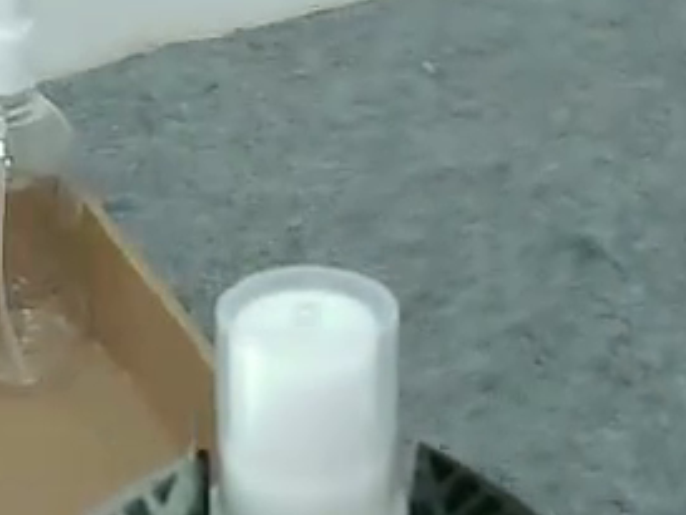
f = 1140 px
How far away from the viewer does the spot at pixel (262,131) sit? (Unit: millimetres) A rough figure will do.
560 millimeters

Now determine: the spot at pixel (448,350) or the spot at pixel (355,109), which is farther from the camera?
the spot at pixel (355,109)

Please report the distance between the lens and the spot at pixel (167,119). (Unit: millimetres) A rough figure will do.
557 millimeters

